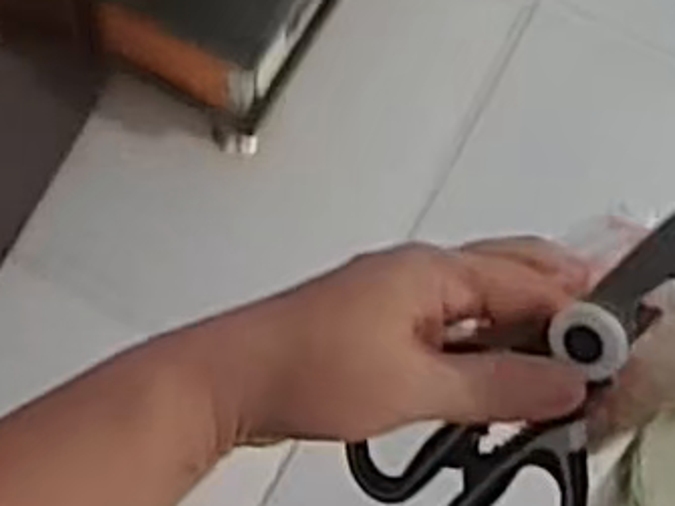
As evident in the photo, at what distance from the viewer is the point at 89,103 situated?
58.79 inches

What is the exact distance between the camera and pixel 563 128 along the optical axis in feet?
5.300

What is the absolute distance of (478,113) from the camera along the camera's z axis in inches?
62.85

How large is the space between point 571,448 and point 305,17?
41.17 inches

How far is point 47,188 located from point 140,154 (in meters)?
0.121

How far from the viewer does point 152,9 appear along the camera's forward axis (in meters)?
1.447

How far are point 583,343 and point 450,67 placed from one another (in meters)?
1.195

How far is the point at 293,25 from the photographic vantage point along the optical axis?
139.5 cm

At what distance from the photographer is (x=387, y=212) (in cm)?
157.4

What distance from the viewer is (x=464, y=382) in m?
0.396

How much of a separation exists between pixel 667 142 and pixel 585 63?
142 mm

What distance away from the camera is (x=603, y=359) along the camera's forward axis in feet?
1.321

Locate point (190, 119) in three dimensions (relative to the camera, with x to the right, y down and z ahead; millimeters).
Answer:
(-180, -163, 1537)

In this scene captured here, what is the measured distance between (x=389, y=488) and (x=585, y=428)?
0.262 ft

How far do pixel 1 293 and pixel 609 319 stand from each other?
43.80 inches

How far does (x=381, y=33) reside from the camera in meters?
1.546

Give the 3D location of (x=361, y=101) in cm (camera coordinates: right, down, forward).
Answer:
(2.9, -18.5, 155.6)

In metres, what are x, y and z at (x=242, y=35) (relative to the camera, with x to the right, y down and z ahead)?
(-0.112, -0.259, 1.493)
